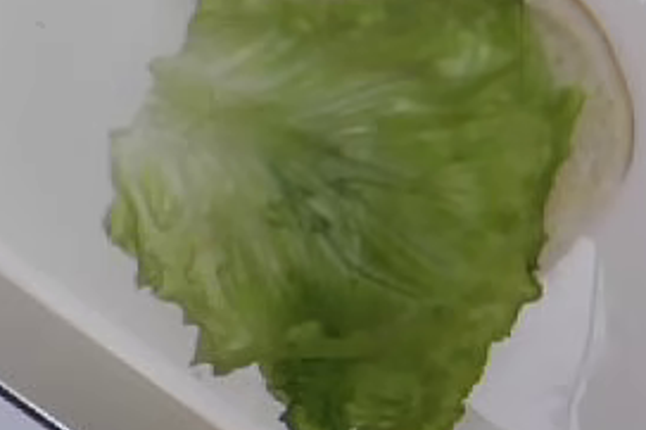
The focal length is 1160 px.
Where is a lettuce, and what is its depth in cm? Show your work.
Position in the image: (333, 169)
Edge pixels: (113, 159), (569, 150)
Span in pixels = sqrt((569 - 113)^2 + (159 - 150)^2) = 456 px
Physical span ≈ 8.8 cm
Distance from the camera = focal length * physical span / span in pixels = 1160 * 8.8 / 456 = 22.4 cm
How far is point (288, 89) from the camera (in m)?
0.219
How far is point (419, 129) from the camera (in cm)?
21.9
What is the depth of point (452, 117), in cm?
21.8
